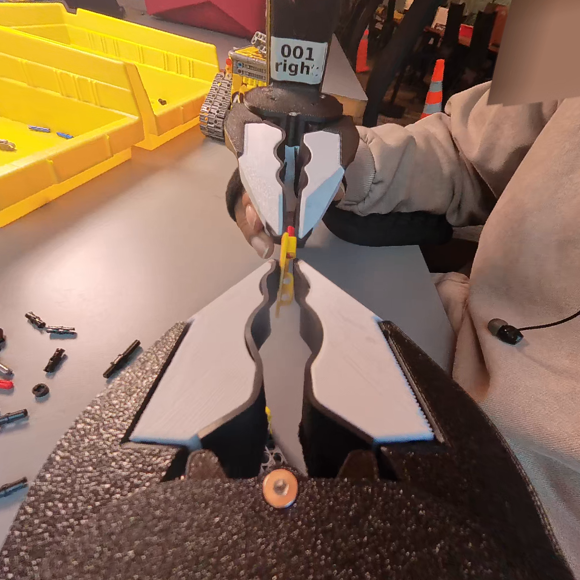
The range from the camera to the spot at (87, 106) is 0.386 m.
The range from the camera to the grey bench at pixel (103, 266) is 0.266 m.
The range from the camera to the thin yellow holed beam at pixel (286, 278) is 0.150 m.
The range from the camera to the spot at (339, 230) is 0.359 m.
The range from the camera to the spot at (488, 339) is 0.219 m.
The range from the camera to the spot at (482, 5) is 4.784 m.
